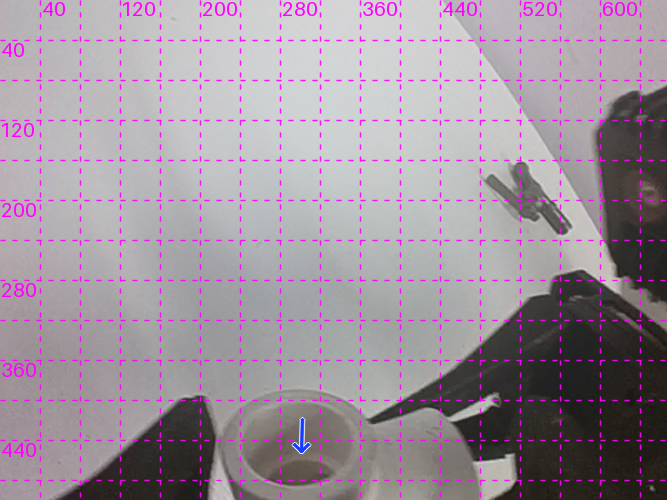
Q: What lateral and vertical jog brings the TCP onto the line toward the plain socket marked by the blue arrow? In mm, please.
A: 17 mm to the left / 13 mm down
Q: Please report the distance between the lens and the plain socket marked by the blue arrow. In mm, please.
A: 98 mm
